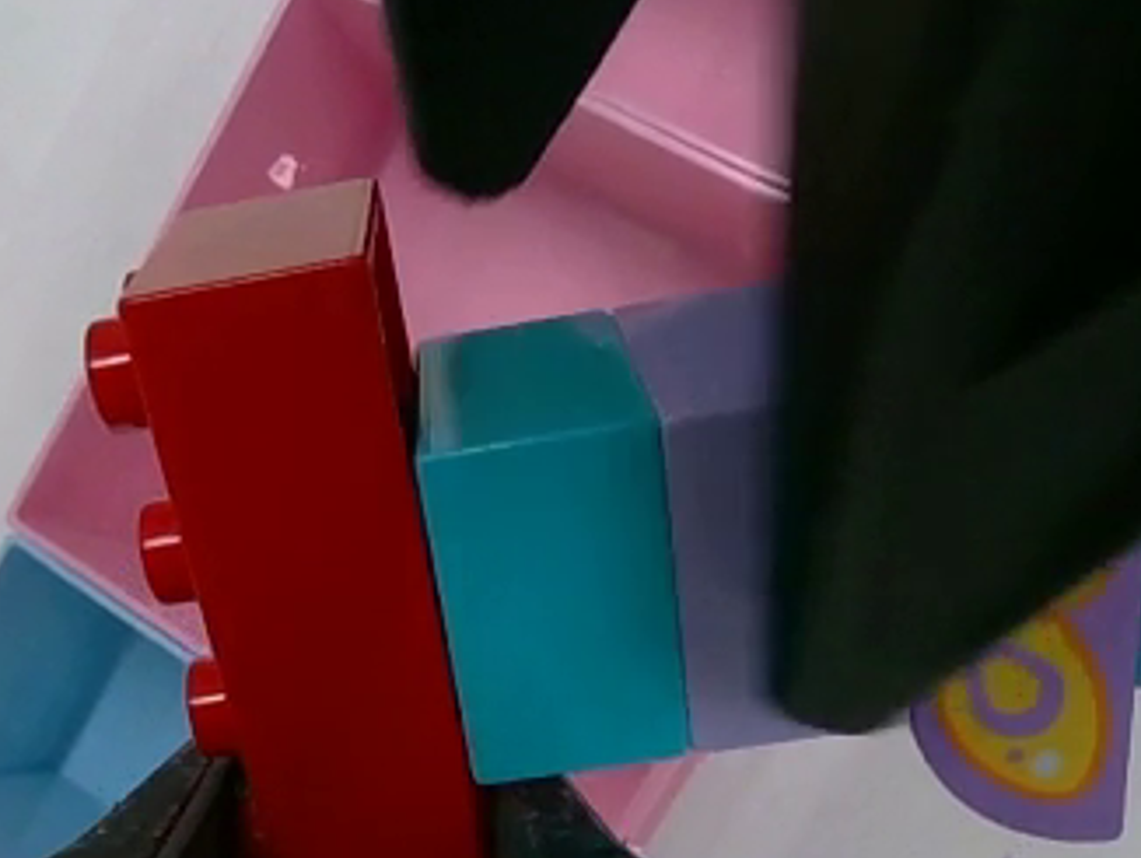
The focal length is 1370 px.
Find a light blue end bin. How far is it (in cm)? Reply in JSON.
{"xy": [50, 702], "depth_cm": 38.4}
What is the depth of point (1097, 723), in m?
0.12
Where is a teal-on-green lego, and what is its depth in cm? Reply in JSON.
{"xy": [540, 436], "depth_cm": 10.6}
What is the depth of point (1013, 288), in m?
0.06
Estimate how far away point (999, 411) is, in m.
0.07
